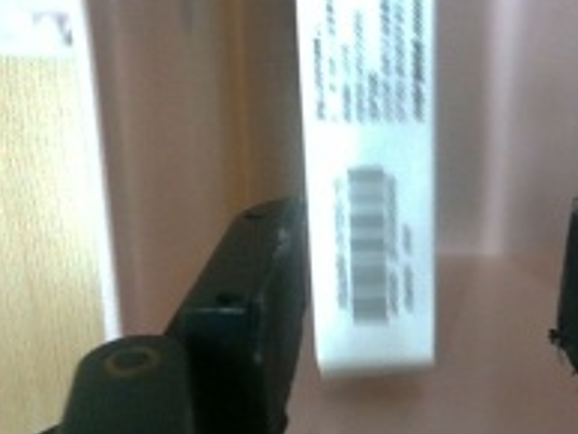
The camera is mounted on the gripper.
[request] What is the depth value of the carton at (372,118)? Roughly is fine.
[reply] Roughly 139 millimeters.
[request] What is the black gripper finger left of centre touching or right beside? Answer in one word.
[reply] Box
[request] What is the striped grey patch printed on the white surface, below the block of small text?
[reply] A barcode
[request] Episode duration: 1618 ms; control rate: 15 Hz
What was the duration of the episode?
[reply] The episode lasted 1618 ms.
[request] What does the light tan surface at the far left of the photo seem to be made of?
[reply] It seems to be made of wood or a wood-look material.
